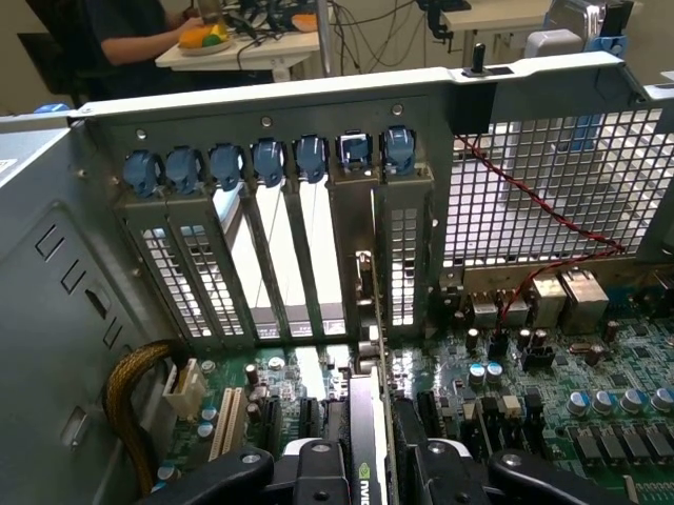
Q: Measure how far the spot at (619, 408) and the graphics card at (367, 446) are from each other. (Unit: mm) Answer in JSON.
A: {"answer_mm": 153}
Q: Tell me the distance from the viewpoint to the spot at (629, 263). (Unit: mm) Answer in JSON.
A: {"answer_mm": 242}
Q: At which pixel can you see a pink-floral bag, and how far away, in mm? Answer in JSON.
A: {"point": null, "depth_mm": null}
